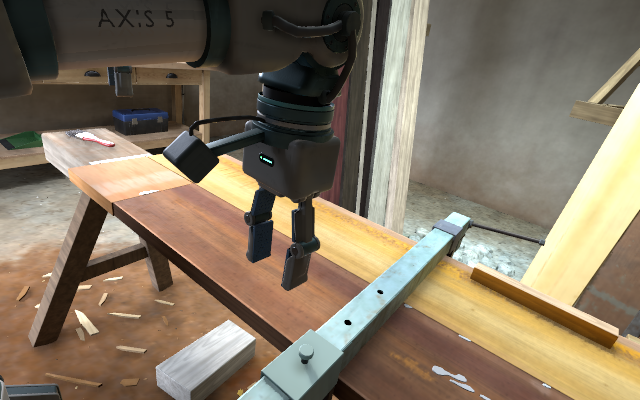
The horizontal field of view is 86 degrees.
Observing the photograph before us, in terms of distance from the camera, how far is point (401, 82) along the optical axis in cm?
211.6

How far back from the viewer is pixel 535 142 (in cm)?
292.3

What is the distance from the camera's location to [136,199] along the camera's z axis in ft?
2.644

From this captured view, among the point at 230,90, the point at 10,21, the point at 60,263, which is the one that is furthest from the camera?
the point at 230,90

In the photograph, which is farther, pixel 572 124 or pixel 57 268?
pixel 572 124

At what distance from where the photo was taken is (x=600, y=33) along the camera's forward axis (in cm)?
250.7

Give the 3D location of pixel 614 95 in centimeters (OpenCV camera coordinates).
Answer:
(219.4, -77.9, 254.4)

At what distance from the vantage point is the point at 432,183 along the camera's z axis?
3.572 m

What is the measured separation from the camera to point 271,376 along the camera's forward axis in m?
0.381

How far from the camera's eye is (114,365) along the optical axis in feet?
4.193

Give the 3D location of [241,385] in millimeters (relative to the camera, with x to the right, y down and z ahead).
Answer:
(-294, 695, 1278)

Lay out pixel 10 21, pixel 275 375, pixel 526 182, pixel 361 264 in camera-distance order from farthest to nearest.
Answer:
pixel 526 182 > pixel 361 264 > pixel 275 375 > pixel 10 21

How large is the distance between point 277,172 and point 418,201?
3.057 m

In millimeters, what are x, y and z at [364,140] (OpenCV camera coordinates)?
(272, -363, 2086)

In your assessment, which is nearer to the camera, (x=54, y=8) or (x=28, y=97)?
(x=54, y=8)

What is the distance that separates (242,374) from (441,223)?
3.267ft

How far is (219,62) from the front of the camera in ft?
0.673

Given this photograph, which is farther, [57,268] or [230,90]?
[230,90]

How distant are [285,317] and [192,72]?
9.723 feet

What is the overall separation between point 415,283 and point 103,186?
763mm

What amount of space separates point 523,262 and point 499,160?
42.64 inches

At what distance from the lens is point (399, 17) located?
1978 millimetres

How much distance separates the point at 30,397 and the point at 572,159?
11.494 ft
